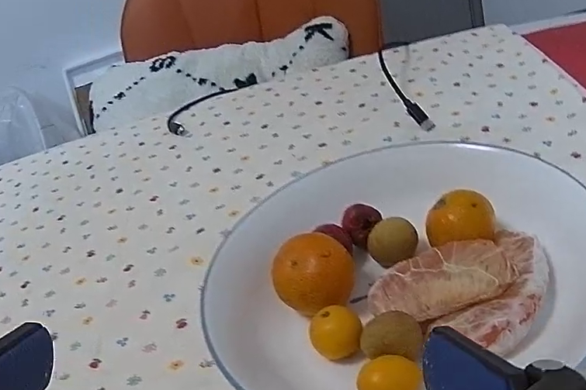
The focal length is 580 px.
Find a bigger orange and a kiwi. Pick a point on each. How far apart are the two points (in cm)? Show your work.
Bigger orange: at (310, 272), depth ~ 28.3 cm
Kiwi: at (393, 331), depth ~ 24.6 cm
Offset across the image ~ 4.0 cm
Depth offset = 28.3 - 24.6 = 3.7 cm
Distance = sqrt(offset across the image**2 + depth offset**2) = sqrt(4.0**2 + 3.7**2) = 5.4 cm
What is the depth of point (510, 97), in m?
0.442
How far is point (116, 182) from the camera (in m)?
0.520
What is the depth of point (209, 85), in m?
0.935
